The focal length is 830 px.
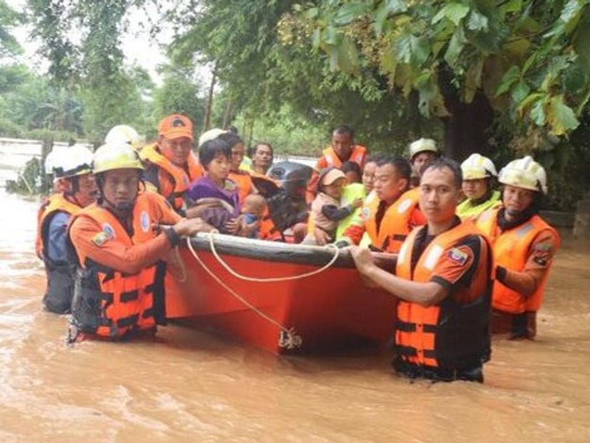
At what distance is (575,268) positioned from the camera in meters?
11.2

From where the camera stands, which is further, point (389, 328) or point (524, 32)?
point (389, 328)

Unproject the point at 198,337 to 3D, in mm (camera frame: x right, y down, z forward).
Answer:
(-640, 768, 5491)

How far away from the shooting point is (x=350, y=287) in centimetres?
465

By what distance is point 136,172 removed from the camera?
15.4 feet

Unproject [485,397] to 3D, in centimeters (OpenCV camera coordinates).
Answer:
(94, 86, 411)

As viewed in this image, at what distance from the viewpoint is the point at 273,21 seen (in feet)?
36.6

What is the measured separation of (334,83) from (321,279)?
685 cm

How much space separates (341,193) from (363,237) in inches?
15.3

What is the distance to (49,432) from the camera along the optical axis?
3.36m

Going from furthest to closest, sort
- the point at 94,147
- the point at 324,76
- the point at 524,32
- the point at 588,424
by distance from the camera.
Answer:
the point at 94,147 > the point at 324,76 > the point at 588,424 > the point at 524,32

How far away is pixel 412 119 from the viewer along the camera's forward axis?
14.7 meters

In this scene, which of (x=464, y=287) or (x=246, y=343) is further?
(x=246, y=343)

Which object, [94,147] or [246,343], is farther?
[94,147]

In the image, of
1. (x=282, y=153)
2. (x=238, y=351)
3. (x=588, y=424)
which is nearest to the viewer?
(x=588, y=424)

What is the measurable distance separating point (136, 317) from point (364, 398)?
1504mm

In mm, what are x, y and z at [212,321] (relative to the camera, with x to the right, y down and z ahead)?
(-530, 641, 5340)

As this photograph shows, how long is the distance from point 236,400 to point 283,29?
19.7ft

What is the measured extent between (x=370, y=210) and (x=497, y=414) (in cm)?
177

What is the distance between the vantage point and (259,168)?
8394 mm

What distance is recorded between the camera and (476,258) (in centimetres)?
381

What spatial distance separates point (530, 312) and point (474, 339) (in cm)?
171

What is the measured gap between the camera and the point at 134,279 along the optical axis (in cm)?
476
